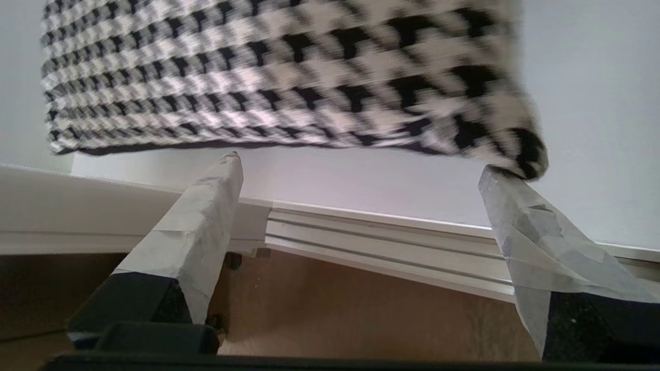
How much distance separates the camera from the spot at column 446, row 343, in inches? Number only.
26.5
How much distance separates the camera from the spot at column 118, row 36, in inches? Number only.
8.1
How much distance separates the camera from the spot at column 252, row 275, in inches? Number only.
37.4
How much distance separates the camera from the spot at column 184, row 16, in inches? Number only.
6.8
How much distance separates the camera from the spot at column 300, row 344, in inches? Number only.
33.2
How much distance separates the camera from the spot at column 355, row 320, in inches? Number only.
30.5
